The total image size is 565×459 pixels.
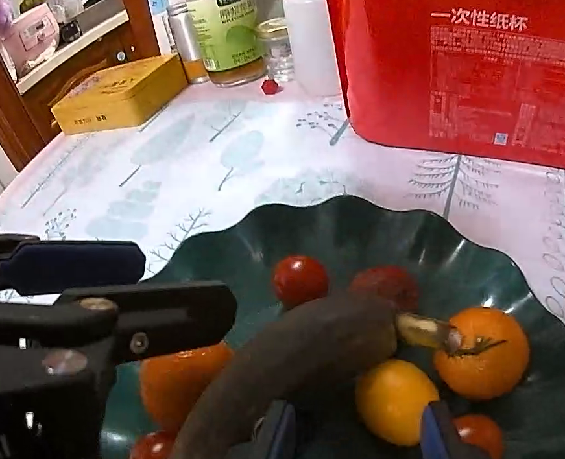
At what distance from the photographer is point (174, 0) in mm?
467

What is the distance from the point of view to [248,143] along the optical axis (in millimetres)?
342

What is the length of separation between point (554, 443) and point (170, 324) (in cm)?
14.7

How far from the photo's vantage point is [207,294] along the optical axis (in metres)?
0.11

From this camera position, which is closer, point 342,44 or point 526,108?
point 526,108

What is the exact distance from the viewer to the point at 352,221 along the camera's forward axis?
215 millimetres

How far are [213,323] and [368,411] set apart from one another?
7.2 cm

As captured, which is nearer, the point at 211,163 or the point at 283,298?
the point at 283,298

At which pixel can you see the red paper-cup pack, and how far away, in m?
(519, 88), 0.209 m

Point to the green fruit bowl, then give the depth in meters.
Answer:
(550, 329), 0.140 meters

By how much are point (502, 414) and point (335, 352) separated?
0.08m

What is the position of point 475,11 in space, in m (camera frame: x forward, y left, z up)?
(0.181, -0.099, 0.130)

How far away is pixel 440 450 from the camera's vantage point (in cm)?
8.1

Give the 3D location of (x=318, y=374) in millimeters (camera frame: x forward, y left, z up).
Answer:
(132, -12, -51)

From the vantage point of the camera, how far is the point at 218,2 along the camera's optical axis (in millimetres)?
371

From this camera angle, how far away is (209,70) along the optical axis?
0.44 meters

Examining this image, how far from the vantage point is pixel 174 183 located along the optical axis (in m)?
0.33

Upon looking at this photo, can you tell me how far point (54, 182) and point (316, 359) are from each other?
0.41m

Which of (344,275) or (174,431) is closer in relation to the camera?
(174,431)
